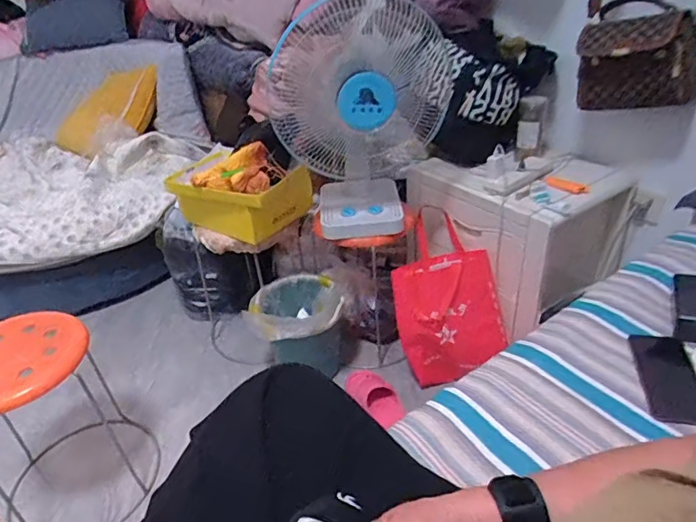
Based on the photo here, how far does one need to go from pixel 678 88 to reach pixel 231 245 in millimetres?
1300

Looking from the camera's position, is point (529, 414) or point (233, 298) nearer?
point (529, 414)

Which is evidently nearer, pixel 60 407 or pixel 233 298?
pixel 60 407

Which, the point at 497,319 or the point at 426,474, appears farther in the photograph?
the point at 497,319

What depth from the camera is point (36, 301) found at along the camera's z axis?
1.863 m

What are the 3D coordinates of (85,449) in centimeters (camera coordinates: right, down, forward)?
(-66.0, 47.5, 129.2)

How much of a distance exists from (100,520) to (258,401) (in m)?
0.911

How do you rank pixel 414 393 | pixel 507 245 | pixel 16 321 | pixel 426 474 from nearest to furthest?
pixel 426 474 < pixel 16 321 < pixel 507 245 < pixel 414 393

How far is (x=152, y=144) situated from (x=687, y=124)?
71.74 inches

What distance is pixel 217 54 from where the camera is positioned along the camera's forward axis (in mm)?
2048

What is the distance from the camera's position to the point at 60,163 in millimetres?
2115

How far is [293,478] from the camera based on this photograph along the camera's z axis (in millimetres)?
479

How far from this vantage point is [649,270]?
3.346 feet

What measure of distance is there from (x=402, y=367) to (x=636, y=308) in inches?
28.43

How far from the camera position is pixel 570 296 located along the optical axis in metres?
1.437

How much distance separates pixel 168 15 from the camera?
2.444m

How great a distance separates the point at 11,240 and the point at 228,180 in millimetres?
900

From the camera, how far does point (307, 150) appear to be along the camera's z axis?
1226mm

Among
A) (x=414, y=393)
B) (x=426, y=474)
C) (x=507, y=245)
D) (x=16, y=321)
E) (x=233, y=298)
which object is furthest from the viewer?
(x=233, y=298)

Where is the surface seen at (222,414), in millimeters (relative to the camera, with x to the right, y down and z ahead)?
(-124, 152, 507)

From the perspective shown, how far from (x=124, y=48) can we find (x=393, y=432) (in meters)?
2.542

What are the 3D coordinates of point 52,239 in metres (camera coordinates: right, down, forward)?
(-0.947, -0.070, 1.645)

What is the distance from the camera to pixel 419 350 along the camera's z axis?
4.478ft
